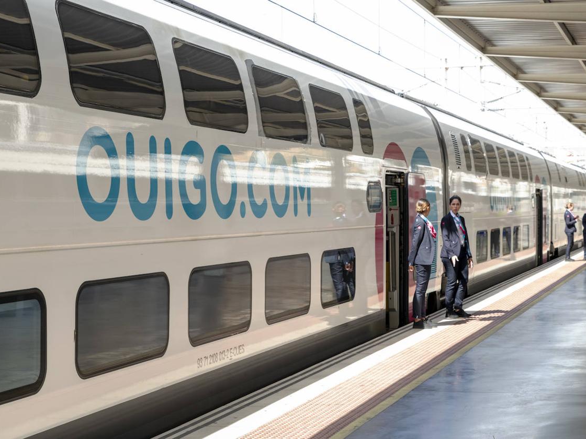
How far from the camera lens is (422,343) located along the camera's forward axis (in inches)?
359

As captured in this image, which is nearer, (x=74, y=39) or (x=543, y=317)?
(x=74, y=39)

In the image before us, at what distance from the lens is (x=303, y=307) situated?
732 centimetres

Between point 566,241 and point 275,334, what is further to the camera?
point 566,241

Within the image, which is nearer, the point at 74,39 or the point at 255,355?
the point at 74,39

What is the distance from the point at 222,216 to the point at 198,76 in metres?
1.08

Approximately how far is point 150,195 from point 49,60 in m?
1.17

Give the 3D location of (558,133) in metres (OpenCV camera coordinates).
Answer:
(15.85, -5.15, 45.54)

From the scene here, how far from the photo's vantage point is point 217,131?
580cm

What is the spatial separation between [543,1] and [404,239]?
7.19 metres

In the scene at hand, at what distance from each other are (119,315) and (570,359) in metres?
5.33

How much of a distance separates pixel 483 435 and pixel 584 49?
14938 mm

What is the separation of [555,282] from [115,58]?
44.5 ft

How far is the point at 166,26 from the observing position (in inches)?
214

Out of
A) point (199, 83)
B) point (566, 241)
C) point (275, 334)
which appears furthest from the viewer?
point (566, 241)

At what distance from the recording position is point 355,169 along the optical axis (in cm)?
845

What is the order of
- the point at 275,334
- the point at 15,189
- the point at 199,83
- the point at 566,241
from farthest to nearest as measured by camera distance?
the point at 566,241
the point at 275,334
the point at 199,83
the point at 15,189

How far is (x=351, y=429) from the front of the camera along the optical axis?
5.51 meters

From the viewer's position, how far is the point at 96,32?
463 cm

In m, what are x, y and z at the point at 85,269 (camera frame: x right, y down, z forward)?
(-1.21, 0.29, 4.40)

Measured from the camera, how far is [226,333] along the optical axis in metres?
5.98

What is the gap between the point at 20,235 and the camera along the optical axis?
12.8 feet

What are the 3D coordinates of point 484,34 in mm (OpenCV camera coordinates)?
(4309, -4168, 17139)
